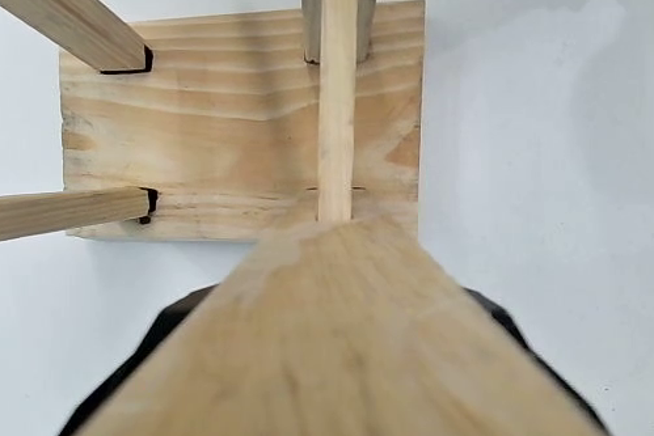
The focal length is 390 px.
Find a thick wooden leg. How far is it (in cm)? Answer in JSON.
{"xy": [67, 208], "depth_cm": 15.6}
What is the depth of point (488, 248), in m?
0.23
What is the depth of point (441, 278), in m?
0.08
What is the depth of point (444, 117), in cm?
22.8
